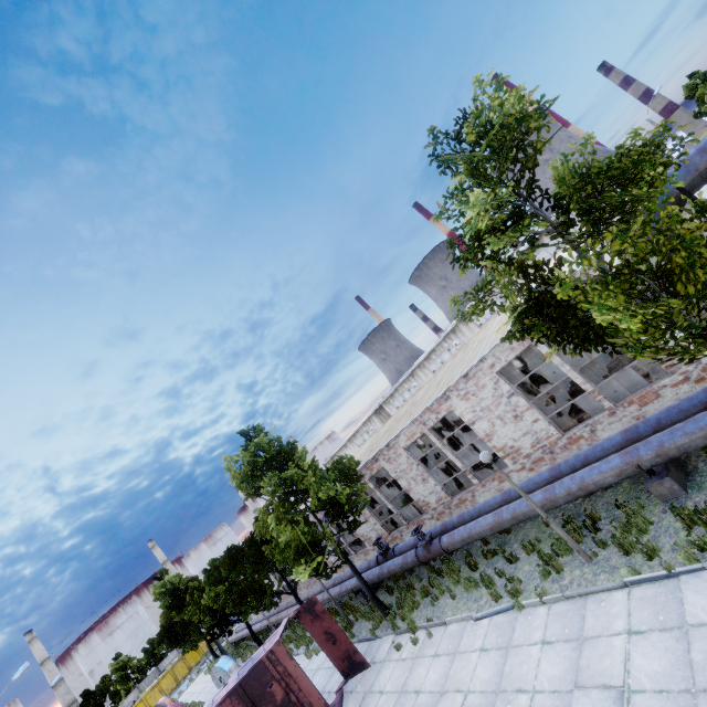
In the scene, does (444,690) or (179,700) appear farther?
(179,700)

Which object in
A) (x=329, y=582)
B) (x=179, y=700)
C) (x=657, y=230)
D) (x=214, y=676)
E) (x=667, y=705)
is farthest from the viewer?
(x=179, y=700)

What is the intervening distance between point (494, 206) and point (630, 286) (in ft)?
8.64

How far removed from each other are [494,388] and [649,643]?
26.5 feet

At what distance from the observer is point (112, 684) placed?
2121 inches

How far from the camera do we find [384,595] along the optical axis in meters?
16.9

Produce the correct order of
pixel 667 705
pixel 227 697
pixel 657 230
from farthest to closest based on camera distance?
pixel 227 697 → pixel 667 705 → pixel 657 230

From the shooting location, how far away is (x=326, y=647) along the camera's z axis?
1315cm

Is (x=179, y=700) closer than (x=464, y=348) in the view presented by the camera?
No

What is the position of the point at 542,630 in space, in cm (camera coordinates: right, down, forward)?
(431, 629, 804)

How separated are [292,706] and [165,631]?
26.8 m

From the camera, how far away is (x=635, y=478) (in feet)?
31.7

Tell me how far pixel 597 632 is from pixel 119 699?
241ft

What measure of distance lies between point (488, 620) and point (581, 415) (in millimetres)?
9635

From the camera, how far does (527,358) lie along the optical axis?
34156 mm

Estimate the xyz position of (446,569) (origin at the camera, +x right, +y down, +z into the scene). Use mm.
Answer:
(3532, 8171, 13375)

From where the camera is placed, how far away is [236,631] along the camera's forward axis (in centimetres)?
3750

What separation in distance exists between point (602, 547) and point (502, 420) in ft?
18.1

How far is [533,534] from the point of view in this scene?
37.3 feet

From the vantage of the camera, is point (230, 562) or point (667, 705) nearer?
point (667, 705)

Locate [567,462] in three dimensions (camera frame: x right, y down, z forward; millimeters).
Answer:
(6311, 3213, 10438)

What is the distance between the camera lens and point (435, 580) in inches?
530

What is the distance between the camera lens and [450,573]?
12.6 metres
